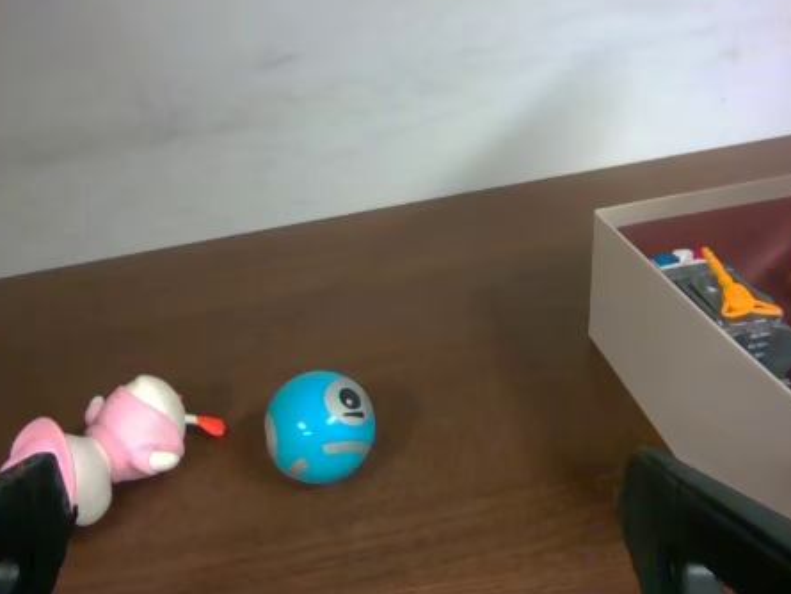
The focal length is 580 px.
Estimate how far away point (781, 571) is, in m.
0.06
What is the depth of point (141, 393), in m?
0.34
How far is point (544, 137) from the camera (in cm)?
60.5
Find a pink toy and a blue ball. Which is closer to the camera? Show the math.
Pink toy: pixel (109, 463), depth: about 31.6 cm
Blue ball: pixel (320, 427), depth: about 28.6 cm
Comparison: 28.6 < 31.6
Closer: blue ball
